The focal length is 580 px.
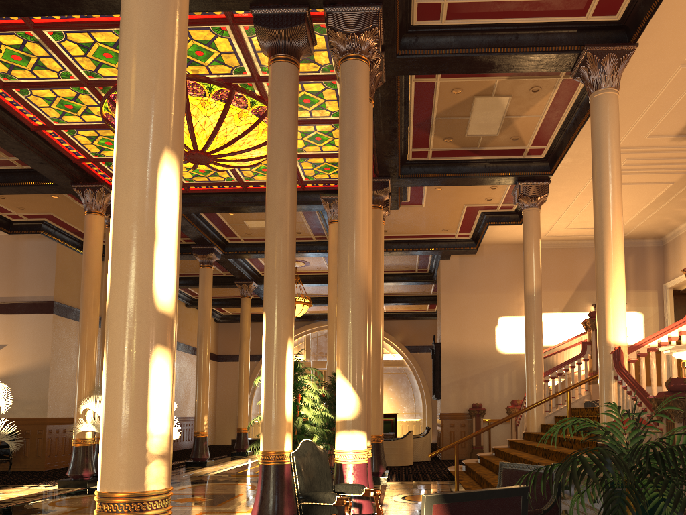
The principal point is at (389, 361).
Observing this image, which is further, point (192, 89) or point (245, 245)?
point (245, 245)

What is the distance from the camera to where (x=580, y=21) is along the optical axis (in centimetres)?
733

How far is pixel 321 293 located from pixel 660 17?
675 inches

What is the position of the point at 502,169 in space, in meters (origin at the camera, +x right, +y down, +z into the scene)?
(2.15, -3.72, 11.34)

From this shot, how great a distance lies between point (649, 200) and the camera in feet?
45.6

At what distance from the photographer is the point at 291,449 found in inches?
251

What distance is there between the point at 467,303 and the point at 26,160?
445 inches

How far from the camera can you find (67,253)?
51.7 ft

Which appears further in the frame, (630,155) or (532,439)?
(630,155)

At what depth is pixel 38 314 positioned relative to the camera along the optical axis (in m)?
15.1

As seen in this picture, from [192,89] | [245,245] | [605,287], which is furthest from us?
[245,245]

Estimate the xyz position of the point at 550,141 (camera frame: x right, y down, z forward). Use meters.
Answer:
(2.87, -3.97, 10.54)

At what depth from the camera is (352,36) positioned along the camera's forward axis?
6.60 m

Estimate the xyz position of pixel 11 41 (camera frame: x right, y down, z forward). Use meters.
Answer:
(-4.97, -4.16, 7.57)

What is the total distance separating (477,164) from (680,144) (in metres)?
3.79

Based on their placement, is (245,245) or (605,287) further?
(245,245)

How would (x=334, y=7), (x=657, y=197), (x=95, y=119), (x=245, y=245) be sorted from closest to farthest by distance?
(x=334, y=7), (x=95, y=119), (x=657, y=197), (x=245, y=245)

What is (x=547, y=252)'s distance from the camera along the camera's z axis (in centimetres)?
1709

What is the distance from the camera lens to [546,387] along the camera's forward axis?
37.7ft

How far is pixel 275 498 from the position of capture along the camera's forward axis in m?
6.17

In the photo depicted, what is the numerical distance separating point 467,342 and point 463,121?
26.8ft

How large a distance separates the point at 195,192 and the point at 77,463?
6032 mm

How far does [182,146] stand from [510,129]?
8132mm
